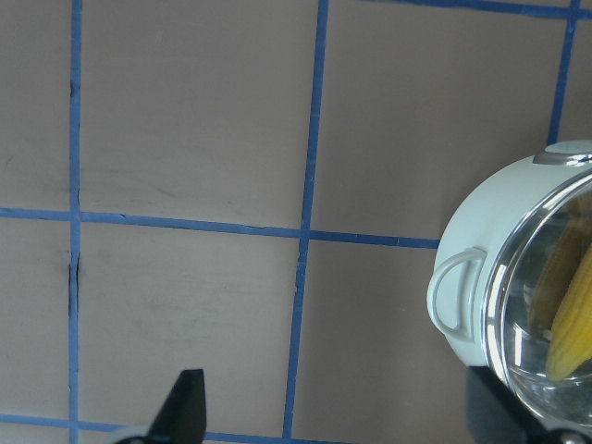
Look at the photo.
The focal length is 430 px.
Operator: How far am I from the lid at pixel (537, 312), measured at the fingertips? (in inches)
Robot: 13.1 inches
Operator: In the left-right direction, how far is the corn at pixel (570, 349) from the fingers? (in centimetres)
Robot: right by 23.0 centimetres
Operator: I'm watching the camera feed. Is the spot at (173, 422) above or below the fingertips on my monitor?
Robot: below
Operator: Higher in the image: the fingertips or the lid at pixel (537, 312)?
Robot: the lid at pixel (537, 312)
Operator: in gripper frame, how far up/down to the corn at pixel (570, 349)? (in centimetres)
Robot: down by 7.8 centimetres
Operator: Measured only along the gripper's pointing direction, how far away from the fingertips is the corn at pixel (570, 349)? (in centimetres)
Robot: 21.2 centimetres
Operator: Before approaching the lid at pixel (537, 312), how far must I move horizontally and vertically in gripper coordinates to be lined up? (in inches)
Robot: right by 8.5 inches / down by 2.1 inches
